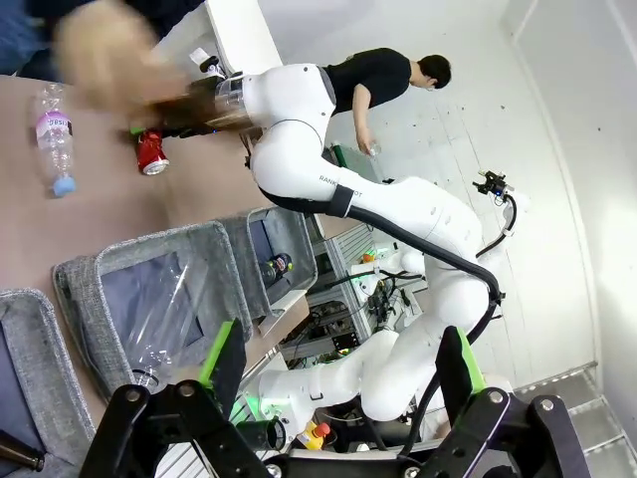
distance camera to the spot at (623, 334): 2.25 metres.
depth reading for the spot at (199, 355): 0.58 metres.
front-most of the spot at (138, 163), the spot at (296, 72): The spot at (296, 72).
